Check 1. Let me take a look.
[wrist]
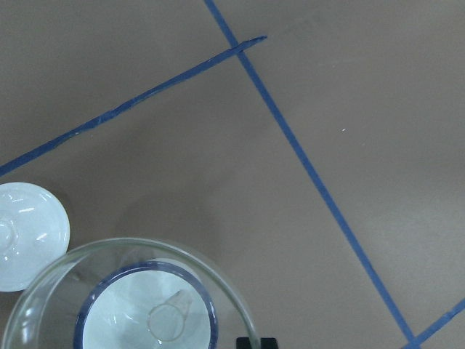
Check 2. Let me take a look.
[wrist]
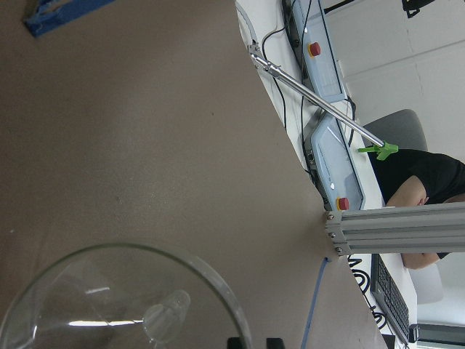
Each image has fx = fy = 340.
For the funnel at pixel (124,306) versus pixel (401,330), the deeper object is pixel (401,330).
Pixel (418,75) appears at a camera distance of 1963mm.
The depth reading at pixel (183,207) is 265mm.
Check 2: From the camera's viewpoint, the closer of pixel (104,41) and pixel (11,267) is pixel (11,267).
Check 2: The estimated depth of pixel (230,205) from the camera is 314mm.
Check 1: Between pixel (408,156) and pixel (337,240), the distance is 138mm.
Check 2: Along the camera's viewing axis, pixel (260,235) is 350mm out.
